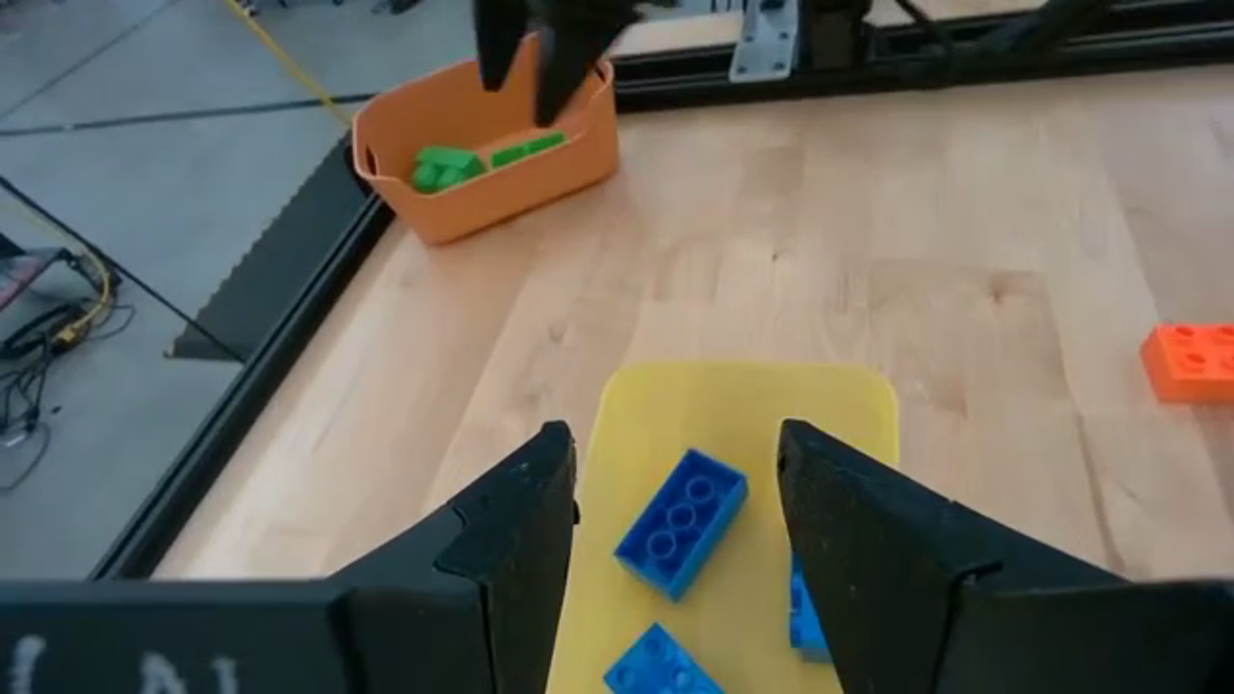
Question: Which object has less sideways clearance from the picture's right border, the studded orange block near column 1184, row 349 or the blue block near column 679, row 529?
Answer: the studded orange block

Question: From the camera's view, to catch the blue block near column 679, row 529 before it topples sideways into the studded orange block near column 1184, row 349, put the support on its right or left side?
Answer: right

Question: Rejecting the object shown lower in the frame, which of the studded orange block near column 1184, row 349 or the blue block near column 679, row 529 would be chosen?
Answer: the studded orange block

